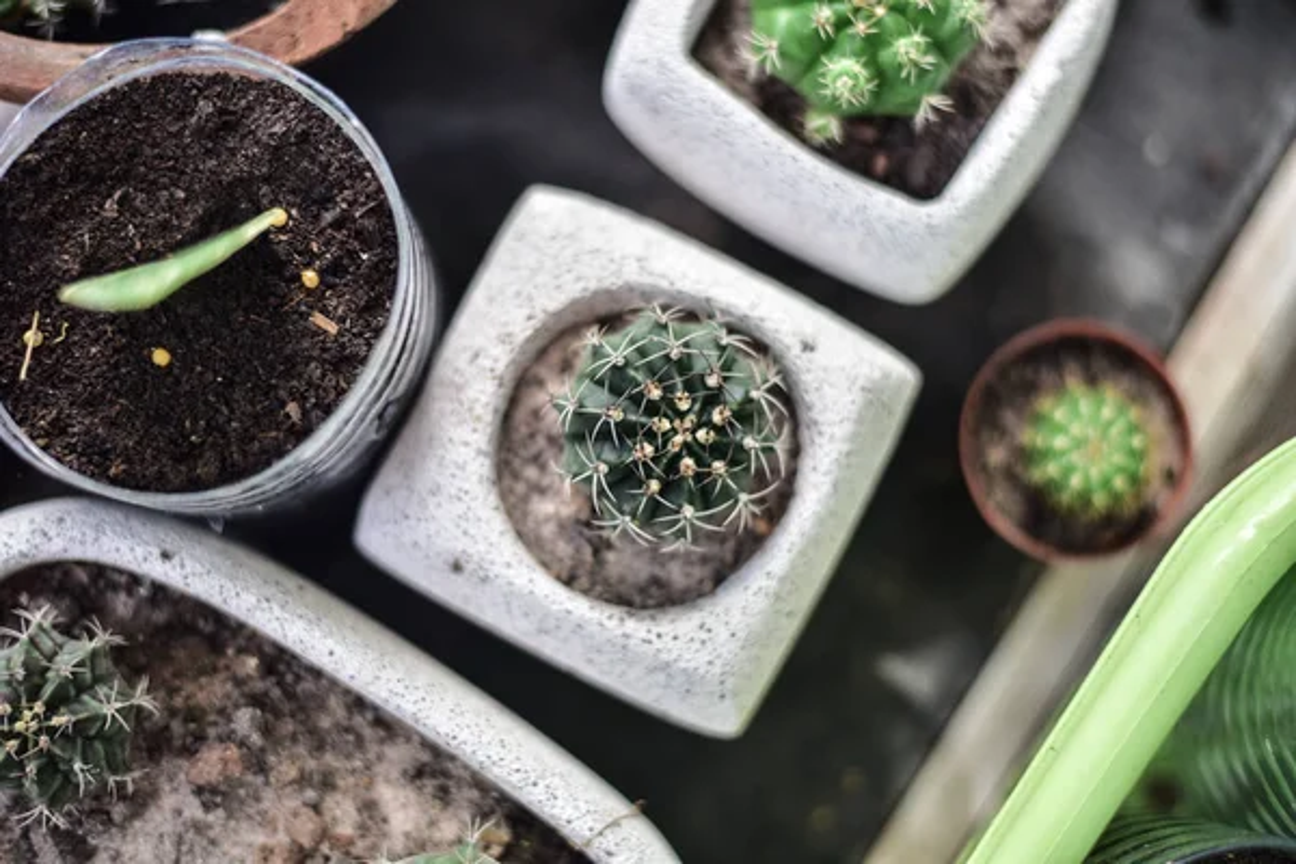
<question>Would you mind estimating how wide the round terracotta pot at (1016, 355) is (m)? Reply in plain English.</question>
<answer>The physical width of the round terracotta pot at (1016, 355) comes out to 0.055 metres.</answer>
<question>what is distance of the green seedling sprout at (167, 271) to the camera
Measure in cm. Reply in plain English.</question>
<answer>The green seedling sprout at (167, 271) has a depth from the camera of 37.2 centimetres.</answer>
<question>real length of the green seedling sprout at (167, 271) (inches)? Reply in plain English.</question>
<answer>The estimated length of the green seedling sprout at (167, 271) is 1.8 inches.</answer>
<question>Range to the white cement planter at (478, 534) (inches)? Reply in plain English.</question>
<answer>The estimated depth of the white cement planter at (478, 534) from the camera is 16.1 inches.</answer>
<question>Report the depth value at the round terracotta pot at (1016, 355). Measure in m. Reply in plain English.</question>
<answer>Seen from the camera, the round terracotta pot at (1016, 355) lies at a depth of 0.456 metres.</answer>
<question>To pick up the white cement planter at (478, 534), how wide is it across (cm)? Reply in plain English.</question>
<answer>The span of the white cement planter at (478, 534) from edge to edge is 9.1 centimetres.</answer>
